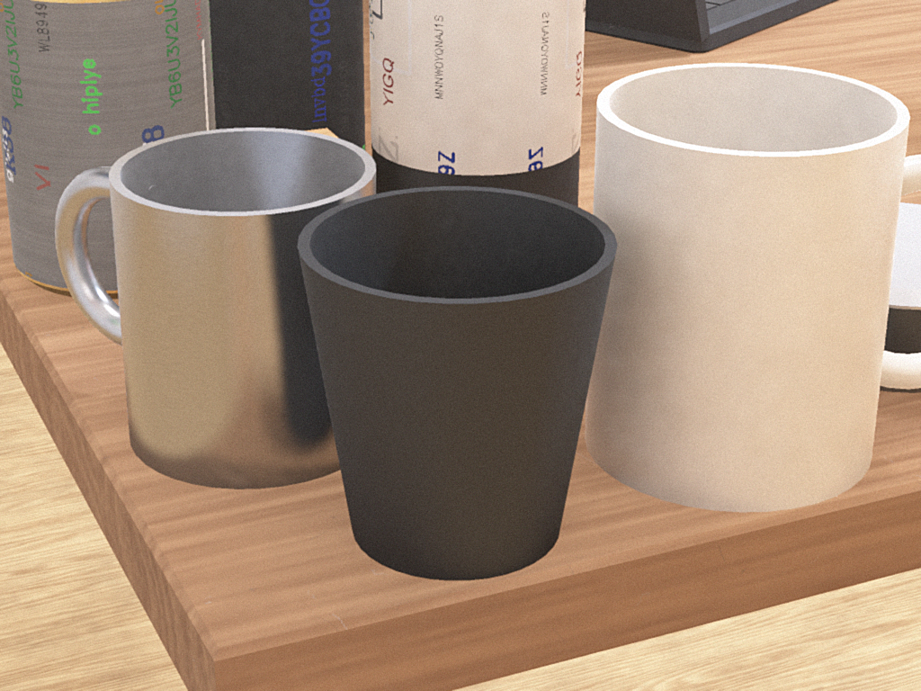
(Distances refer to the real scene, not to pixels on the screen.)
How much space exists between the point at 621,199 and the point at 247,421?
0.119 metres

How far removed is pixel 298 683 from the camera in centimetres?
45.6

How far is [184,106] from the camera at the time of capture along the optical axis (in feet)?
2.034

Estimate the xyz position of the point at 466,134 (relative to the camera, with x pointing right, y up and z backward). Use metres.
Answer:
(0.002, 0.072, -0.630)

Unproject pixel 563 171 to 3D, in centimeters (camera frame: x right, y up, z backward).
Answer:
(3.6, 6.2, -65.2)

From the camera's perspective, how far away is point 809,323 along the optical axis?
48.4cm

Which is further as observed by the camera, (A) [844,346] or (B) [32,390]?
(B) [32,390]

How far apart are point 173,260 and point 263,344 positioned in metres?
0.033

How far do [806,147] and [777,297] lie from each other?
0.255 ft

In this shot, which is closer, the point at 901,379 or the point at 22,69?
the point at 901,379

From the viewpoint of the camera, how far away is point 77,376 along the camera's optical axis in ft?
1.906

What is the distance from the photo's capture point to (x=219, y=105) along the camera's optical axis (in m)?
0.721

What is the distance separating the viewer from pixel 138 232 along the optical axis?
49.4 centimetres

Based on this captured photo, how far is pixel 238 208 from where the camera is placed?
556 millimetres

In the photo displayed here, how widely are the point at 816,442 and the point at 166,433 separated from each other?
180mm

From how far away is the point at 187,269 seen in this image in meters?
0.490

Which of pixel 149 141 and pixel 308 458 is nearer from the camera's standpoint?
pixel 308 458
